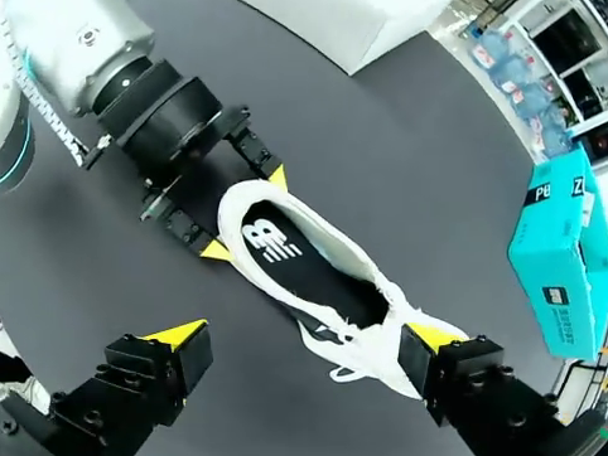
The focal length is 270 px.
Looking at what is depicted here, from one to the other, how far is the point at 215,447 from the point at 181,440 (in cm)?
4.6

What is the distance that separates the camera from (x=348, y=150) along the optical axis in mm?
333

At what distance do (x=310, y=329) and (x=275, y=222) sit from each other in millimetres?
117

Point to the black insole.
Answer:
[279,246]

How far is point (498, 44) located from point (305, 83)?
234.1cm

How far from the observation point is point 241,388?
26.4 cm

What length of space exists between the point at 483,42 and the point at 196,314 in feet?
8.72

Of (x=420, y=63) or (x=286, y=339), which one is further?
(x=420, y=63)

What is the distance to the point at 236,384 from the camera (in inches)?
10.36

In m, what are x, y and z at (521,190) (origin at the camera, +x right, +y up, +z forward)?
(0.464, 0.080, 0.422)

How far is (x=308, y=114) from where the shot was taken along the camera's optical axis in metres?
0.33

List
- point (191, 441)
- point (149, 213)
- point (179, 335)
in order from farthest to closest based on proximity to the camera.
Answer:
point (191, 441)
point (149, 213)
point (179, 335)

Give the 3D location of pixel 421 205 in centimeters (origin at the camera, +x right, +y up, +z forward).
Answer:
(16.6, 3.1, 34.7)

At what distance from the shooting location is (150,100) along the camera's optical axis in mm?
151

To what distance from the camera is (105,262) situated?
24.8 centimetres

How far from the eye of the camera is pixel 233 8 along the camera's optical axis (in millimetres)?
330

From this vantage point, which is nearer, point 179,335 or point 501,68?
point 179,335

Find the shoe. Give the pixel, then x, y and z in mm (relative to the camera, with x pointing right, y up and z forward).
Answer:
(313, 265), at (10, -38, 272)

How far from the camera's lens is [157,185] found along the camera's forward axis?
0.648ft
